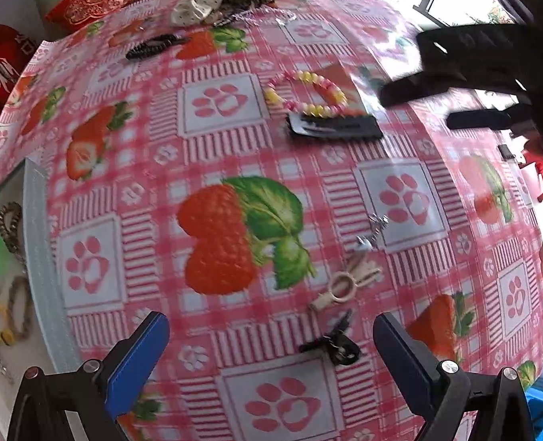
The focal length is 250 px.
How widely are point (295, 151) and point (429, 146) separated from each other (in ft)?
0.438

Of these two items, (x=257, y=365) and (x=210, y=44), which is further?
(x=210, y=44)

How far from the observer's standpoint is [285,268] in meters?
0.156

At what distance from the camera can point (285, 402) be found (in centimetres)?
12.8

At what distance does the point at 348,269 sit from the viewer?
0.506ft

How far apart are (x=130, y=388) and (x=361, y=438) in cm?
16.2

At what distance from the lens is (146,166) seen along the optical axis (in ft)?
0.579

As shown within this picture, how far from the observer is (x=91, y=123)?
0.193 m

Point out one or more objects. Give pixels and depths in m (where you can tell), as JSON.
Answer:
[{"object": "white tray", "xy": [41, 258]}, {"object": "silver pendant", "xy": [348, 279], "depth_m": 0.151}, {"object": "small black charm", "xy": [333, 342], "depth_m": 0.127}, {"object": "bracelet", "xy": [308, 93]}, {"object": "clip", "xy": [334, 128], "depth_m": 0.184}]

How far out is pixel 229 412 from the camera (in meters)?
0.125

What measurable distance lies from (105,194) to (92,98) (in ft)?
0.491

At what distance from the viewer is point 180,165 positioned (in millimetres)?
177

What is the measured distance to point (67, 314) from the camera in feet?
0.446

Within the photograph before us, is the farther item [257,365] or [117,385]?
[257,365]

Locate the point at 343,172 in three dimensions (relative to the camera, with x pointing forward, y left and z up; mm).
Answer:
(179, -54, 37)

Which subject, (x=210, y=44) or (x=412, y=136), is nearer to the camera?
(x=412, y=136)

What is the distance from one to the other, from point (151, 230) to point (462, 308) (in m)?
0.251

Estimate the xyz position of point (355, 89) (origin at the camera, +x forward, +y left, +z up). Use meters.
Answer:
(0.211, -0.082, 0.131)
